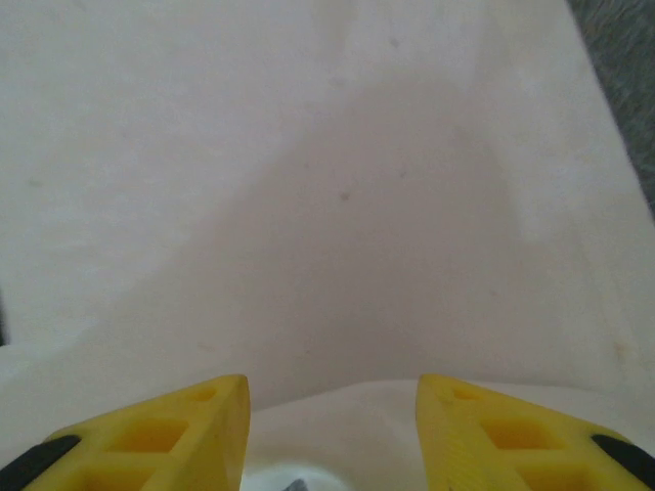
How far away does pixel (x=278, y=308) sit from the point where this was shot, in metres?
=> About 0.125 metres from the camera.
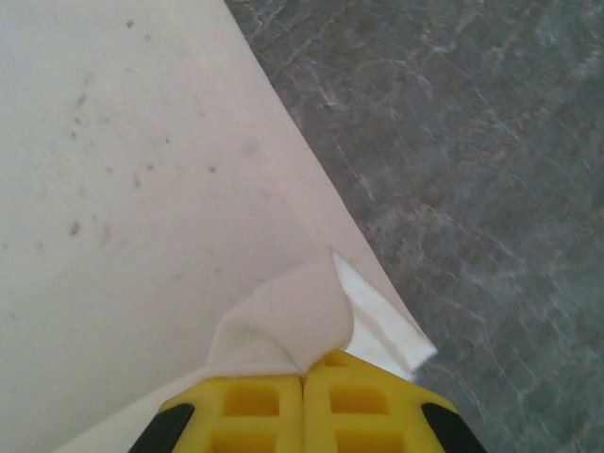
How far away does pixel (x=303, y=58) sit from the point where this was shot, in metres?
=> About 0.159 metres from the camera.
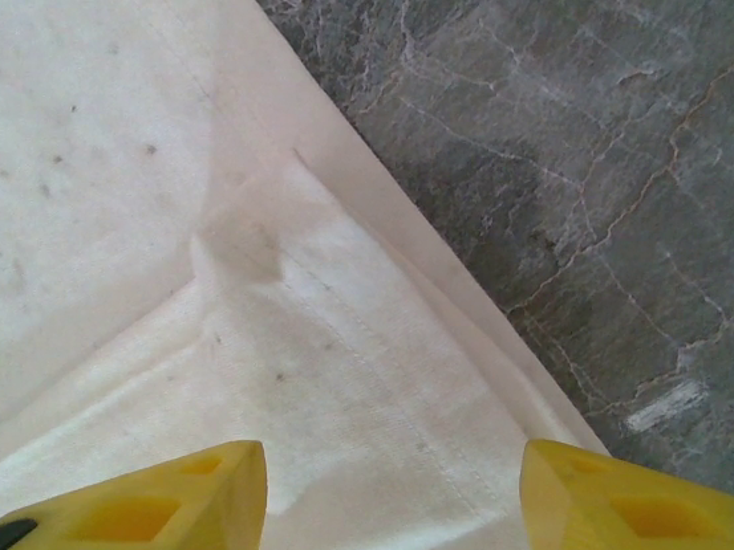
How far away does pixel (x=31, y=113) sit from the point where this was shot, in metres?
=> About 0.126 metres from the camera.
